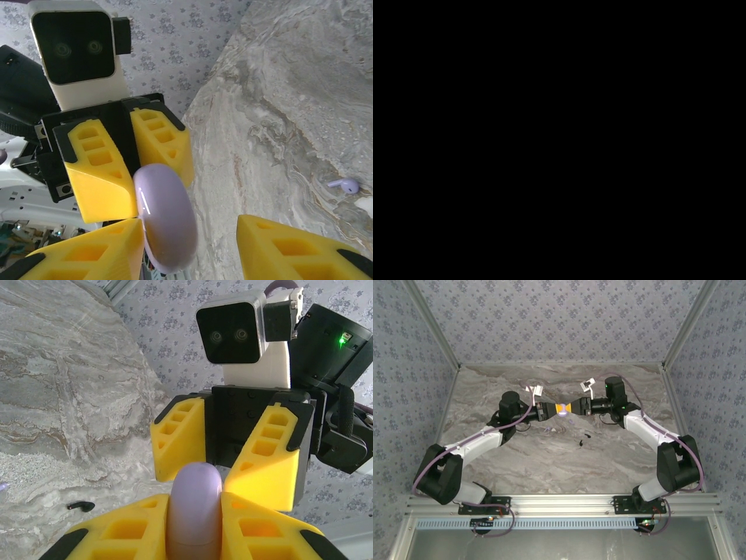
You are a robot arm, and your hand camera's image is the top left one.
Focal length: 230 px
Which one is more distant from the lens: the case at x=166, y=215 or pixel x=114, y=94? I'd go with pixel x=114, y=94.
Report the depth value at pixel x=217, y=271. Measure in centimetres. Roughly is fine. That's 37 centimetres.
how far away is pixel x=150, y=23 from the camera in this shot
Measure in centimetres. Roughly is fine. 62 centimetres, roughly.
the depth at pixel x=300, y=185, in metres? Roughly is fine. Estimated at 0.30 metres.
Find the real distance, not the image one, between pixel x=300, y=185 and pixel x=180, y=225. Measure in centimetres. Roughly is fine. Somewhere around 27 centimetres.
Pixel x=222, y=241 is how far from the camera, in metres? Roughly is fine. Somewhere near 0.38 metres.
